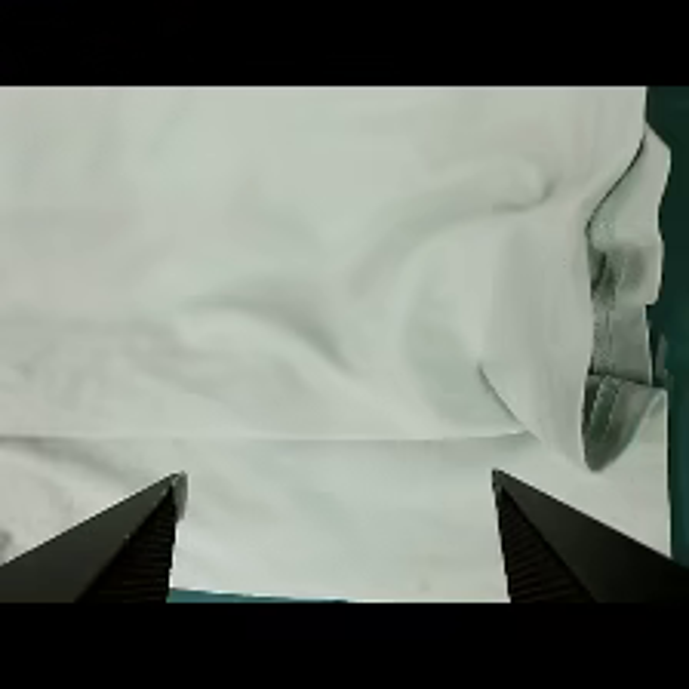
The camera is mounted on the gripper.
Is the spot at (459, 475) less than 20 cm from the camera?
no
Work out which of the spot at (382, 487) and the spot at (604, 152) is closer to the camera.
The spot at (604, 152) is closer.
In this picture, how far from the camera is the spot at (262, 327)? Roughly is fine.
35 cm from the camera.
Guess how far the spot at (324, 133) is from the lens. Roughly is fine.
I'd say 31 cm.
